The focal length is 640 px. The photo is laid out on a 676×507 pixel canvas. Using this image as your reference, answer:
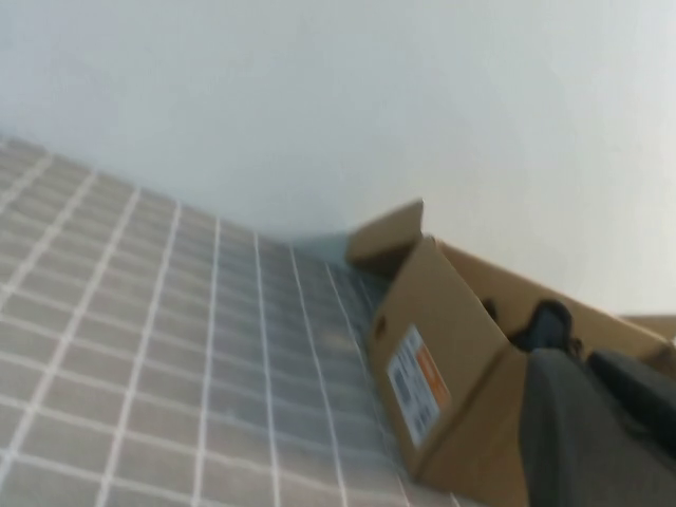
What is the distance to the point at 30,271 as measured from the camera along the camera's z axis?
1.549ft

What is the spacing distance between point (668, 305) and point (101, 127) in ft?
2.535

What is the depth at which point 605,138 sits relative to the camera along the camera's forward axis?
0.782 metres

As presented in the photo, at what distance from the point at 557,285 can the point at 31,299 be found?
2.158 feet

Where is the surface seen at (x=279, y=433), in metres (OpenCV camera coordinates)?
(-0.037, 0.112, 0.434)

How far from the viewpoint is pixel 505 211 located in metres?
0.808

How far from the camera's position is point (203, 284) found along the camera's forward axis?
0.586 meters

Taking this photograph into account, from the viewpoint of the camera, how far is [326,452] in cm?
44.0

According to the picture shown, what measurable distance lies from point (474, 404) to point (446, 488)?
75mm

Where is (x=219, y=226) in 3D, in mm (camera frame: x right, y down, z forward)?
(-133, -48, 740)

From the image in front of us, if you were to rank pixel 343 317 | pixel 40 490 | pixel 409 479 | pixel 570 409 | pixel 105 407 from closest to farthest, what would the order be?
pixel 570 409, pixel 40 490, pixel 105 407, pixel 409 479, pixel 343 317

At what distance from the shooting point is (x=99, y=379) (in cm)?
39.9

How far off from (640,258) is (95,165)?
2.287ft

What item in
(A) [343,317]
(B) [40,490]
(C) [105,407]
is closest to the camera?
(B) [40,490]

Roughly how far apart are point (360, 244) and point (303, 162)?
0.118 m

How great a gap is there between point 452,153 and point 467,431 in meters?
0.414

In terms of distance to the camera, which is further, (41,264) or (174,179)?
(174,179)

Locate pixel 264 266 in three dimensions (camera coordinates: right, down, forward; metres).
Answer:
(-0.076, -0.001, 0.690)

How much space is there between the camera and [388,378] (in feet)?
1.781

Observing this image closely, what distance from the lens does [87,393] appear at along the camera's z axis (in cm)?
38.3

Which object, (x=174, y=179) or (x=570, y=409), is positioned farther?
(x=174, y=179)

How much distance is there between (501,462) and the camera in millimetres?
456

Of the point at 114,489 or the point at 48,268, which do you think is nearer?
the point at 114,489
